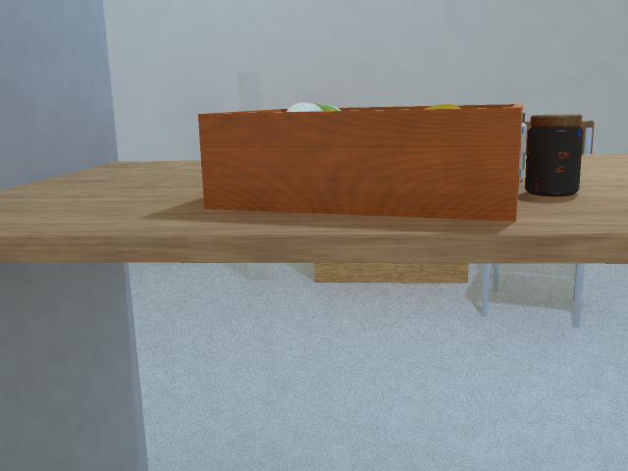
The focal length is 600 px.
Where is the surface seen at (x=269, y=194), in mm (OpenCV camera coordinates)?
(-55, -50, 733)

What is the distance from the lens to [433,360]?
226.3 centimetres

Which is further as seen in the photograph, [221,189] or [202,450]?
[202,450]

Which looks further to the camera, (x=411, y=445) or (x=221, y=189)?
(x=411, y=445)

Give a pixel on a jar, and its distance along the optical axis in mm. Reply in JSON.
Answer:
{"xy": [553, 155], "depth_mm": 774}

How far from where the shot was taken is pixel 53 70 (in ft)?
3.798

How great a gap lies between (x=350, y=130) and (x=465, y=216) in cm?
16.2

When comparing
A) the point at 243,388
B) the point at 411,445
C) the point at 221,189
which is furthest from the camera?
the point at 243,388

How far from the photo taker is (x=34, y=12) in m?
1.095

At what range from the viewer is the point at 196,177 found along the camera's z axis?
109.9 cm

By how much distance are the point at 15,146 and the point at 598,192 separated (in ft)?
3.071

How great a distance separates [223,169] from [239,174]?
2.3 cm

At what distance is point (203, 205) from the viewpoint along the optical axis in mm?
793

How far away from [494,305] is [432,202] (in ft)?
7.597

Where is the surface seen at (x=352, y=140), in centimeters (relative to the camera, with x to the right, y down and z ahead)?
(4.4, -10.8, 68.4)

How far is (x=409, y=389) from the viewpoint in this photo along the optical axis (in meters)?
2.047

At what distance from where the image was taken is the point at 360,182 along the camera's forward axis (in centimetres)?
69.1

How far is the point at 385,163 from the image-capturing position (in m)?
0.677
